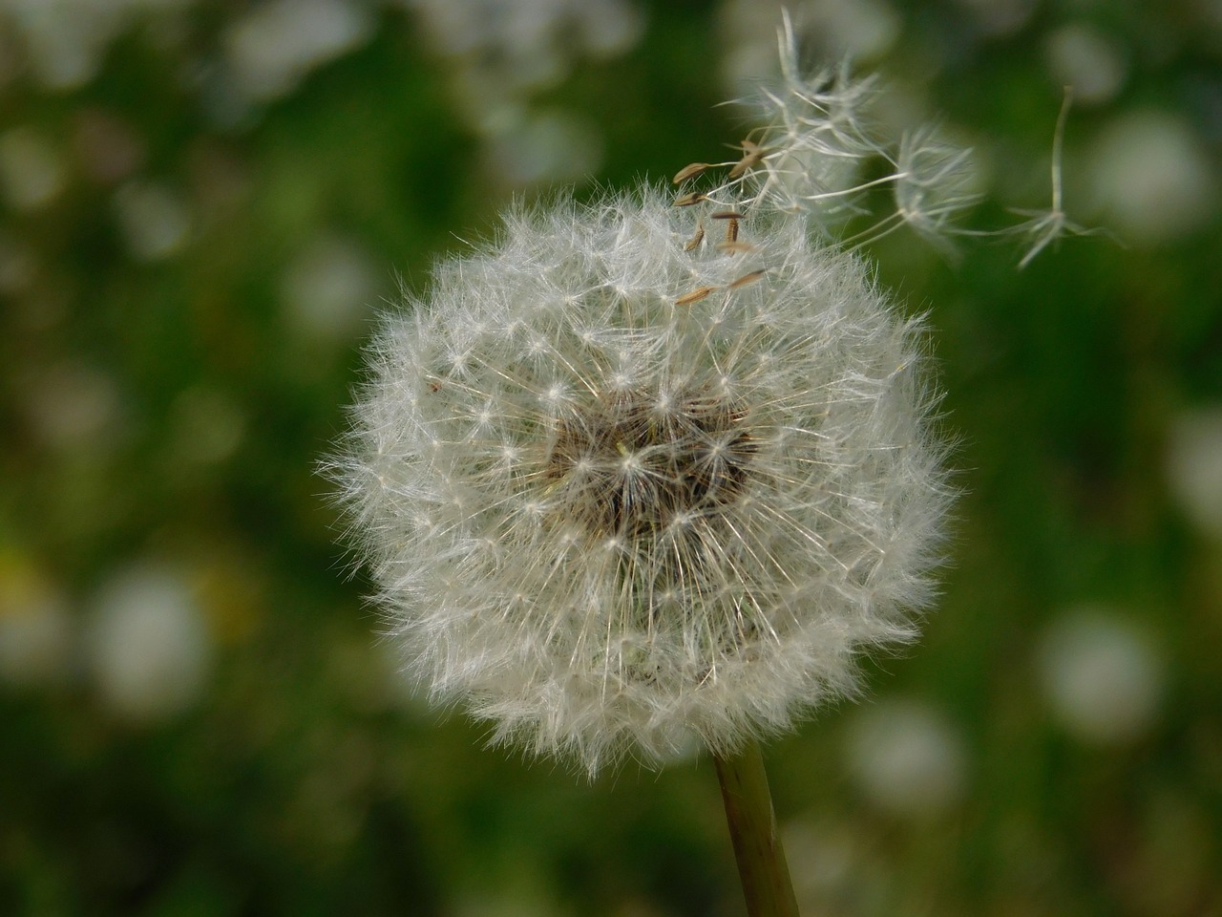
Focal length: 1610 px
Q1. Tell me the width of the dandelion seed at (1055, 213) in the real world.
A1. 0.6cm

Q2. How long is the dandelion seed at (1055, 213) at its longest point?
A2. 1.3cm

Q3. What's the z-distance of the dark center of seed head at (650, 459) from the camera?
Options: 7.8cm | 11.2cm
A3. 11.2cm

